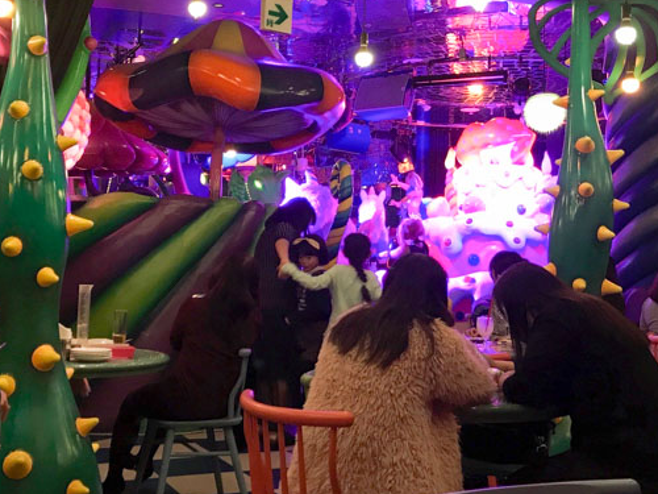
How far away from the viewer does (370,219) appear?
12.6 m

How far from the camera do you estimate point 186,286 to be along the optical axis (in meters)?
6.64

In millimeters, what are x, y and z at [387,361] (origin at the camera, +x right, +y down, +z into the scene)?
(187, 366, 2928)

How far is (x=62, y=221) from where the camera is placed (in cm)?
359

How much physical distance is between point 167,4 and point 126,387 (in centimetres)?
477

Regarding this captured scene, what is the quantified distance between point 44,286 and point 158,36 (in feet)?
29.2

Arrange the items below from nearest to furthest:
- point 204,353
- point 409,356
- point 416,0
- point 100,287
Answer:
point 409,356 → point 204,353 → point 100,287 → point 416,0

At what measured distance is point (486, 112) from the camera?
1593 cm

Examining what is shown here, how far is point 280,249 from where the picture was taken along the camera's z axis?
6.56m

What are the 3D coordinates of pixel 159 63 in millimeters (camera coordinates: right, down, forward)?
(-1330, -1439, 7077)

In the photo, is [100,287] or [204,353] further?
[100,287]

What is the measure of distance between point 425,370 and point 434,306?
31 cm

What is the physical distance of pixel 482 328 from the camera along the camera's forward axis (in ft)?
17.2

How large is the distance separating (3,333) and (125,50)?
377 inches

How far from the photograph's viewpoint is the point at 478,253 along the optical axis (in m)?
8.67

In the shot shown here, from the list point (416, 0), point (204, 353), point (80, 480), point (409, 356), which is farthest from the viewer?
point (416, 0)

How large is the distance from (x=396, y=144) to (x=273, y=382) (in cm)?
1364

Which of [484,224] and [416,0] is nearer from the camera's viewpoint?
[484,224]

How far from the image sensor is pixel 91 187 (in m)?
11.3

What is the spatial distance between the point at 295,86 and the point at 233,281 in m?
2.61

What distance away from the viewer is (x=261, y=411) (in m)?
2.77

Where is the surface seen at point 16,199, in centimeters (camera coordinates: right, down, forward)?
(-120, -18, 346)
